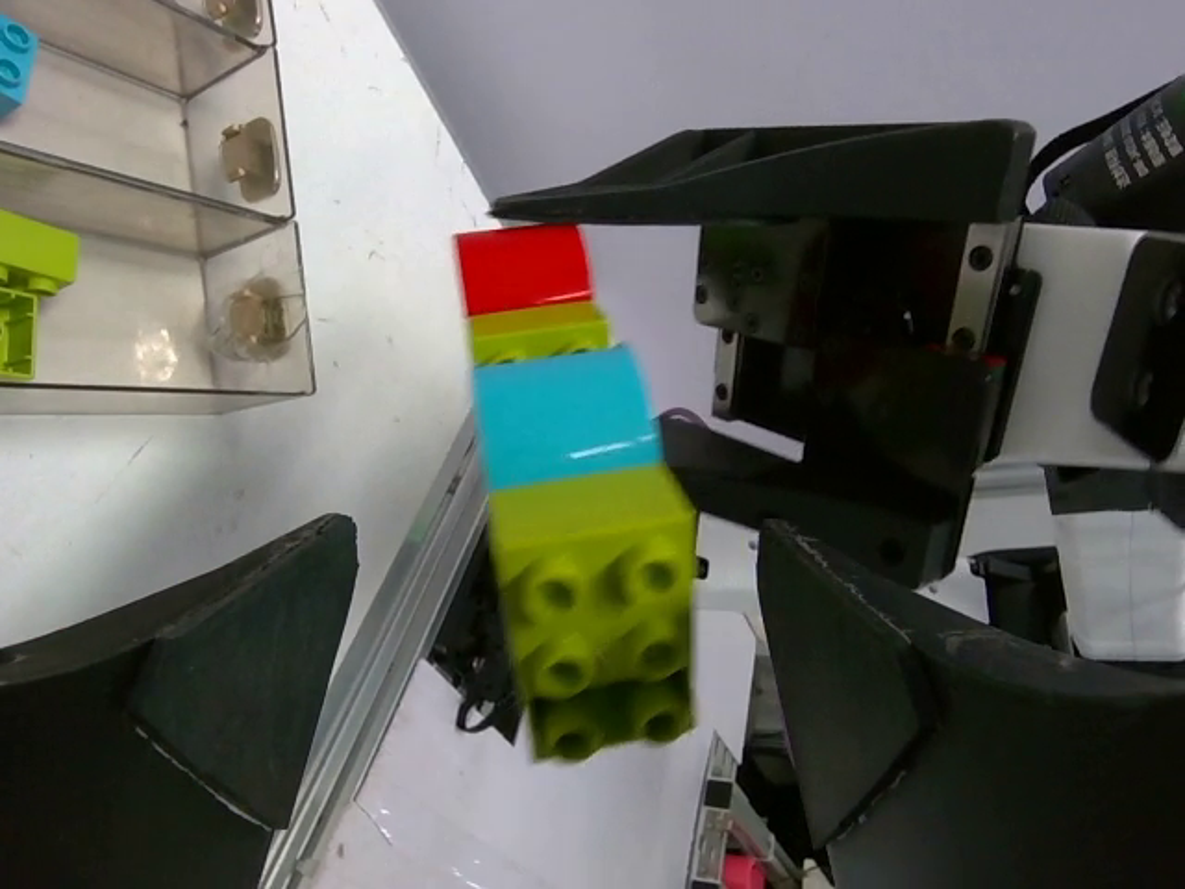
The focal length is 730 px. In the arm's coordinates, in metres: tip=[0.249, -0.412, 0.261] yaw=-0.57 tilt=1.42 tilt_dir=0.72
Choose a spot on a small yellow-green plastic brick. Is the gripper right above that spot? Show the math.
Small yellow-green plastic brick: pixel (504, 338)
Going straight down, the gripper lands: left of the picture
Offset right in the picture ≈ -0.010 m, after correcting for the viewing angle (in raw pixels, the point is right of the landing spot)
Offset up in the picture ≈ 0.042 m
Picture right, in the arm's axes = (cos(yaw), sin(yaw)) = (cos(-0.57), sin(-0.57)) = (0.842, -0.540)
Picture up, in the arm's axes = (-sin(yaw), cos(yaw)) = (0.540, 0.842)
Move = offset right × picture right + offset up × picture up = -0.010 × (0.842, -0.540) + 0.042 × (0.540, 0.842) = (0.014, 0.041) m
Target = tip + move = (0.249, -0.412) + (0.014, 0.041) = (0.263, -0.371) m
Distance to move = √(0.014² + 0.041²) = 0.043 m
Lined up (within 0.02 m)? 0.043 ≥ 0.02, so no
